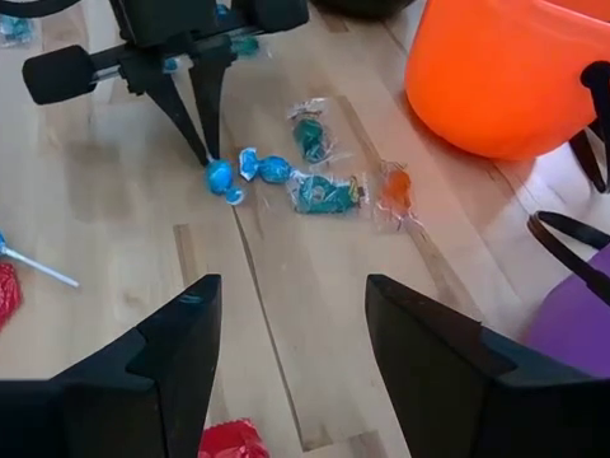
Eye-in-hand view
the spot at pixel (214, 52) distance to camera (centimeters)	27.1
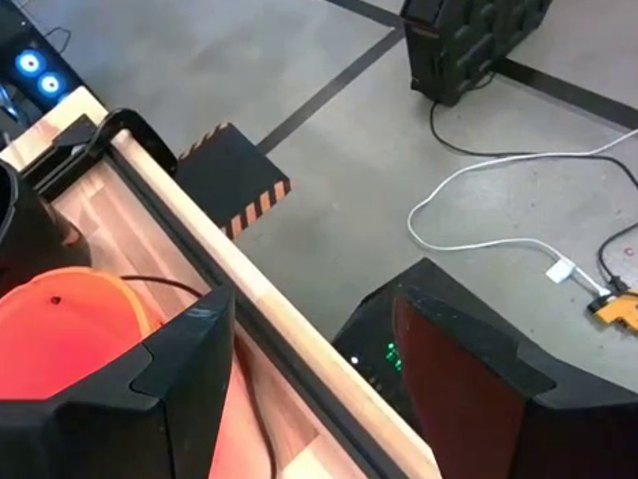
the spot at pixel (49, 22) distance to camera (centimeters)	278.0
